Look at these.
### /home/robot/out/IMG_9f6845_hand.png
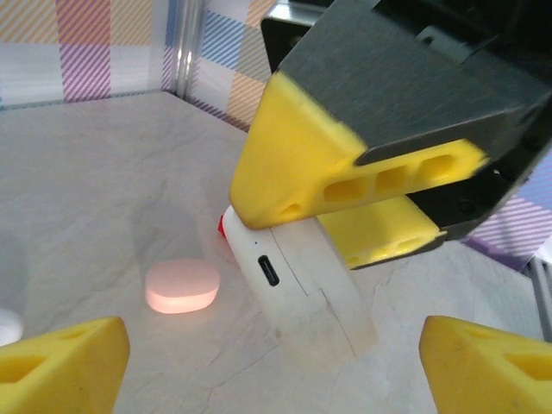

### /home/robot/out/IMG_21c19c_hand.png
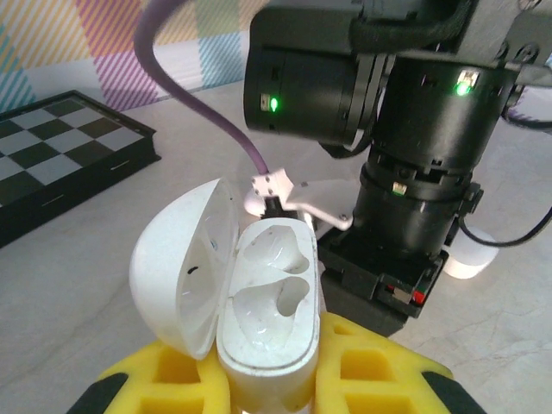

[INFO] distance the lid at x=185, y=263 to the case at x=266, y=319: 2.1 cm.
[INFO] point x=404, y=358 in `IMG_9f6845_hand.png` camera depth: 29.6 cm.
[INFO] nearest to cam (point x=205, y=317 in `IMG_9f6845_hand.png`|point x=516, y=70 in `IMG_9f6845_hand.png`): Point x=516, y=70 in `IMG_9f6845_hand.png`.
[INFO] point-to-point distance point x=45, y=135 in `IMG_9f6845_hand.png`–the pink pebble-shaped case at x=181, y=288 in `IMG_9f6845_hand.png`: 31.9 cm.
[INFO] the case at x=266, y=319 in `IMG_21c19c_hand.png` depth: 6.9 cm.
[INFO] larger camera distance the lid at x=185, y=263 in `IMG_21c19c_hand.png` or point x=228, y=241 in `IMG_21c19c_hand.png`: Point x=228, y=241 in `IMG_21c19c_hand.png`.
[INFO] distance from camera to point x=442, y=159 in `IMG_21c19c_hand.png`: 16.3 cm.
